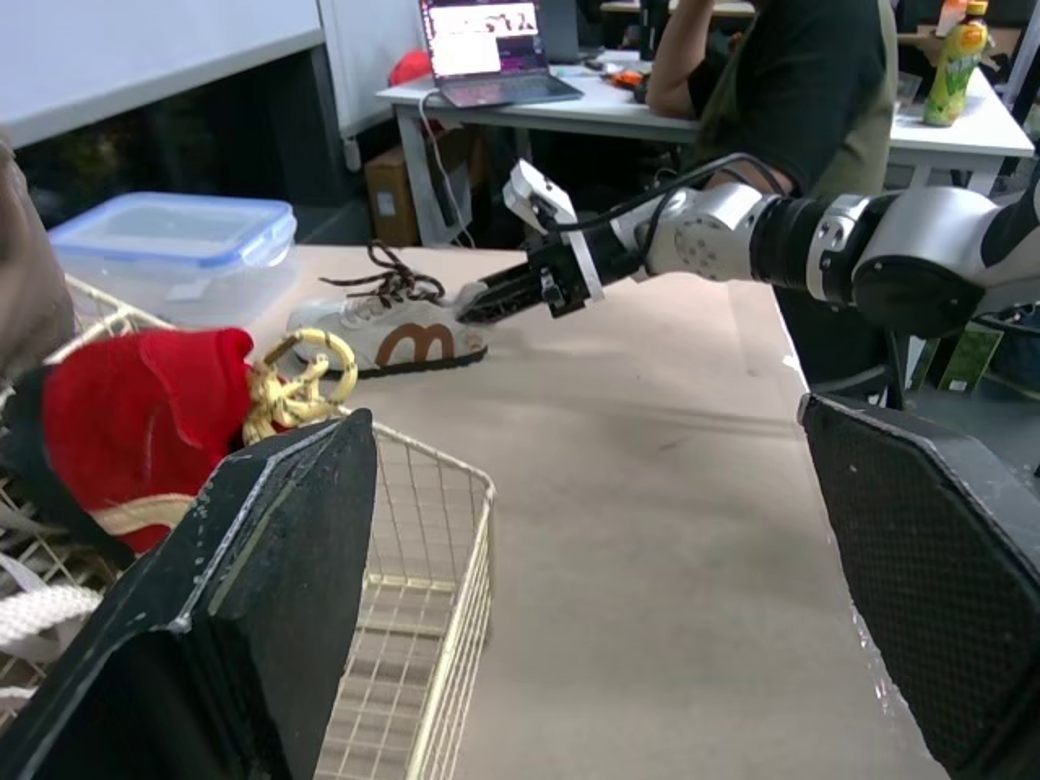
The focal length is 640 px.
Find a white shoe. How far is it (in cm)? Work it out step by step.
Position in the image: (398, 325)
Opposite edges: (371, 376), (413, 271)
Apparent size = sqrt((413 - 371)^2 + (376 - 271)^2) = 113 px
Real size ≈ 8.8 cm
Distance from the camera = focal length * real size / apparent size = 640 * 8.8 / 113 = 49.8 cm
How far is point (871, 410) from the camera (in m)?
0.09
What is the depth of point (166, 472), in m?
0.18
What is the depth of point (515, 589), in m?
0.34
